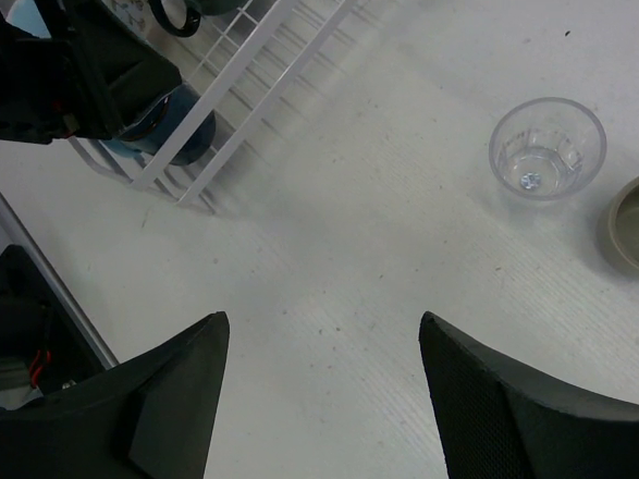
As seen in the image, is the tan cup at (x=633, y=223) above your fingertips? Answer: Yes.
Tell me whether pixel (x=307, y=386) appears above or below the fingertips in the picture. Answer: Below.
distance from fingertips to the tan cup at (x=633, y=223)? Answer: 10.1 in.
